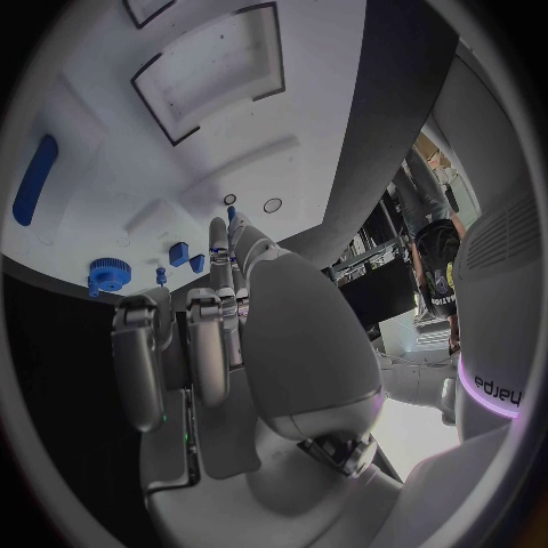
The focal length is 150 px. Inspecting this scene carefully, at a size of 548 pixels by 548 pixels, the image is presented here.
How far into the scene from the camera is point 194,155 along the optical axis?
9.3 centimetres

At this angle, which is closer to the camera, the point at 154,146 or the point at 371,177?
the point at 154,146

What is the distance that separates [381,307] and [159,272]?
1.394 meters

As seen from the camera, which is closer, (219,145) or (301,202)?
(219,145)

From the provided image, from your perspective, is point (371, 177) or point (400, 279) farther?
point (400, 279)

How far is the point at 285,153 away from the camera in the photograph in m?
0.118

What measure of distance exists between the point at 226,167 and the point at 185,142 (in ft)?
0.122

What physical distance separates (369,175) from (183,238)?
0.267 meters

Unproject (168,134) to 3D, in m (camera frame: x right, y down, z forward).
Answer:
(-0.054, -0.060, 0.058)

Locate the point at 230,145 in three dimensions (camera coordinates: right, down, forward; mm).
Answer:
(-30, -76, 96)

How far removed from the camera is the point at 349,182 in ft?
0.622

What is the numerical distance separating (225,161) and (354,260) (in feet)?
3.733

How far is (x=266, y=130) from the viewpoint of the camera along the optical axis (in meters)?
0.095

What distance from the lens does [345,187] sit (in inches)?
7.86

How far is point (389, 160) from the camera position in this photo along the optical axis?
0.163 m

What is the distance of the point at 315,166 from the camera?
0.141m

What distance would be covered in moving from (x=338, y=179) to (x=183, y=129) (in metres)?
0.188

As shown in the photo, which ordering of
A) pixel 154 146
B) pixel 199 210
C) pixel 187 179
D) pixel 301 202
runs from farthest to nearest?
1. pixel 301 202
2. pixel 199 210
3. pixel 187 179
4. pixel 154 146

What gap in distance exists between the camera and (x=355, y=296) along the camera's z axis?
1.203 m

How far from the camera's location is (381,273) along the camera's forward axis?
104.7cm

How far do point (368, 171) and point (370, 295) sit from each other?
3.915 ft

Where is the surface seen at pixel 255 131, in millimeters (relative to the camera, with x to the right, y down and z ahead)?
(-11, -83, 93)

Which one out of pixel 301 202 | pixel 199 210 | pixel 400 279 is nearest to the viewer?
pixel 199 210
